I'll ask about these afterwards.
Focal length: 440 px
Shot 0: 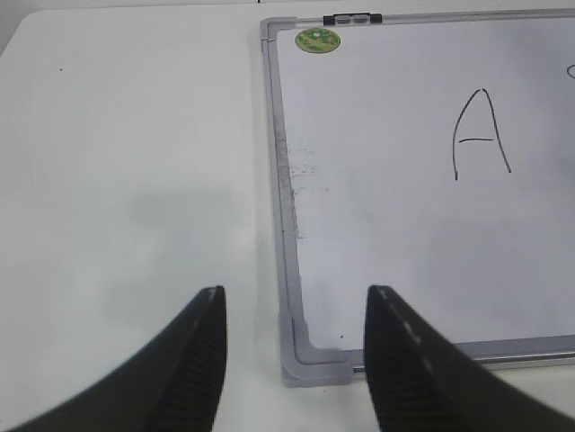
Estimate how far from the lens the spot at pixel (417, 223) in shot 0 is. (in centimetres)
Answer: 36.9
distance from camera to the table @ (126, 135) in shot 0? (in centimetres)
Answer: 44.7
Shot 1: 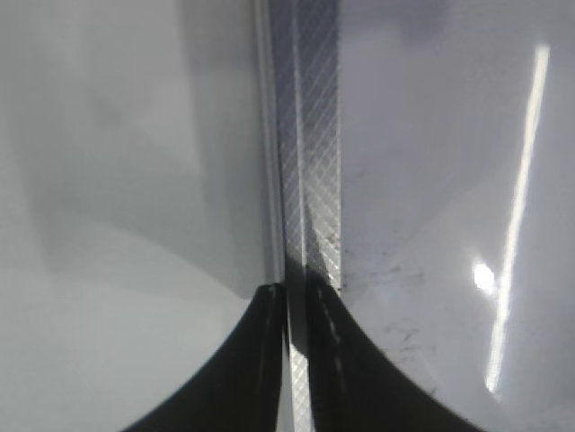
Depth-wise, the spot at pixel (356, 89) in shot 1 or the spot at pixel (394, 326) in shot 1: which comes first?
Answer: spot at pixel (356, 89) in shot 1
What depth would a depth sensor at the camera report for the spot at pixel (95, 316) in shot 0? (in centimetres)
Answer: 32.6
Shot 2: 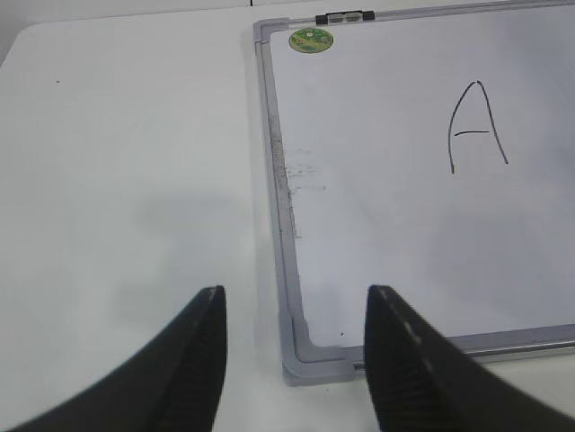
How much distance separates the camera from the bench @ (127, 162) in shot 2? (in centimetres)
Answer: 43.4
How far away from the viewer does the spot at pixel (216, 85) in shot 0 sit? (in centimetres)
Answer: 49.7
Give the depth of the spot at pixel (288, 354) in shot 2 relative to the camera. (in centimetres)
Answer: 29.9
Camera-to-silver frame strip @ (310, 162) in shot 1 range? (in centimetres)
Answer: 10.9
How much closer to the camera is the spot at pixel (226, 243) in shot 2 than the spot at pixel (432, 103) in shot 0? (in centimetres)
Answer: 9.4
